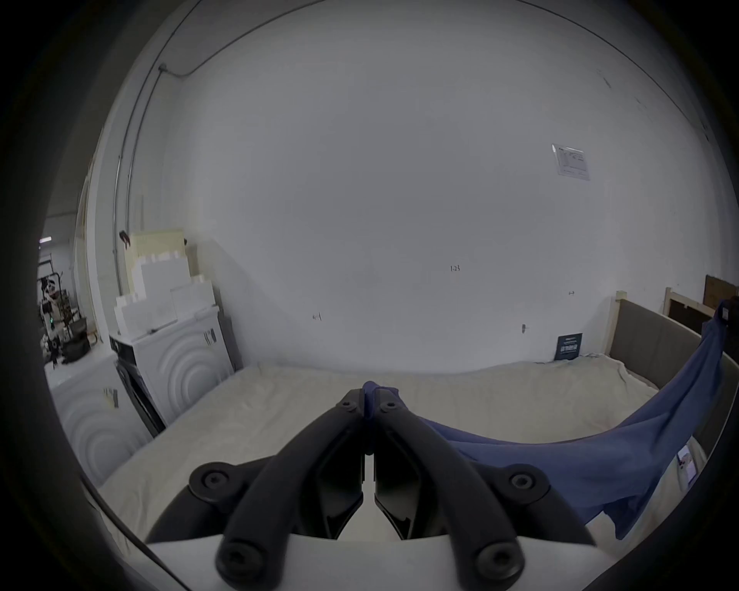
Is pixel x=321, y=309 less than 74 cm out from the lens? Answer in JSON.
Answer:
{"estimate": false}
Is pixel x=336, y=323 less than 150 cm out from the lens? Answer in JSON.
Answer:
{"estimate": true}
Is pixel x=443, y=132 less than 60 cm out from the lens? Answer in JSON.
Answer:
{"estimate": false}
